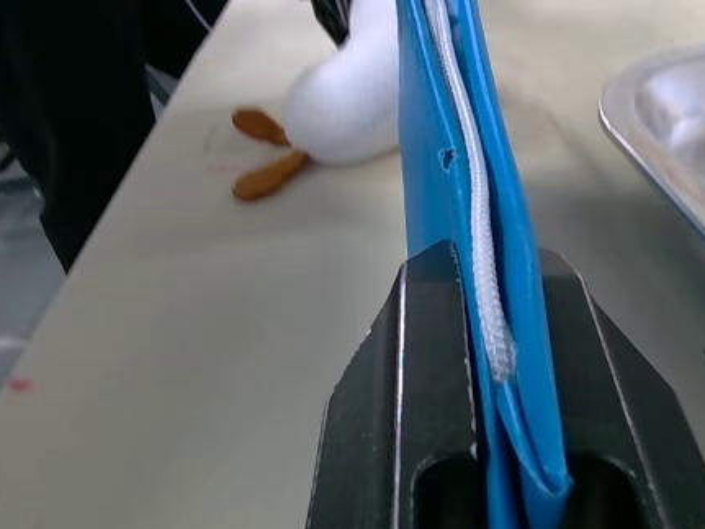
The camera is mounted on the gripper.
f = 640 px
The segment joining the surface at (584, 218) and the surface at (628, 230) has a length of 1.4 cm.
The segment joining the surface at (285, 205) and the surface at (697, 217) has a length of 14.2 cm.
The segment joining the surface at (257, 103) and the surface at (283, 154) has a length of 5.6 cm.
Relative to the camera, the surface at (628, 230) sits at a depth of 18.9 cm.
